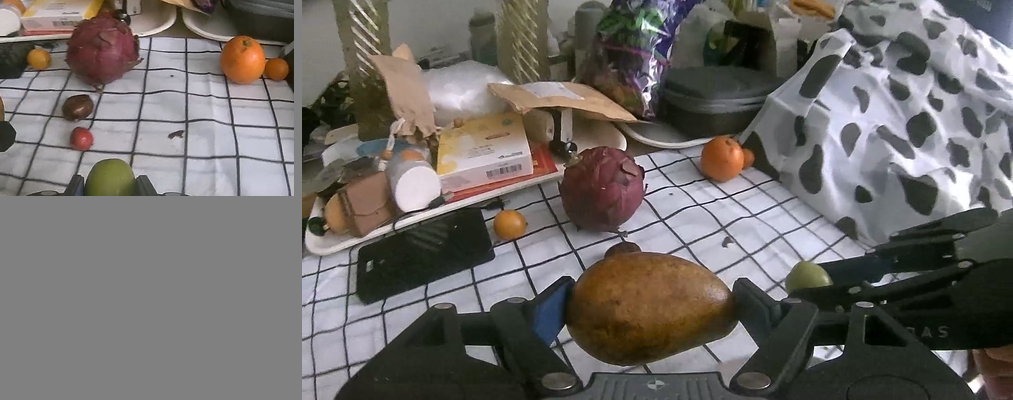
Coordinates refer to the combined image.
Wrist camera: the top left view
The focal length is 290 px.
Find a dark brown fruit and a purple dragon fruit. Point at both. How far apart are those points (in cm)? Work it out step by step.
Dark brown fruit: pixel (77, 107), depth ≈ 28.3 cm
Purple dragon fruit: pixel (102, 50), depth ≈ 28.6 cm
Gap in the image plane ≈ 6.2 cm
Depth gap = 28.6 − 28.3 = 0.3 cm
Straight-line distance = √(gap in the image plane² + depth gap²) = √(6.2² + 0.3²) = 6.2 cm
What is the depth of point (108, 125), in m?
0.287
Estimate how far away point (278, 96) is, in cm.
27.8
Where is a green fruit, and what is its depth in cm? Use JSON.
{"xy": [109, 193], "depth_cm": 13.6}
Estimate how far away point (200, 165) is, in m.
0.237
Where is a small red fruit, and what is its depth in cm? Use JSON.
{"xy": [81, 137], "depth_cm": 26.1}
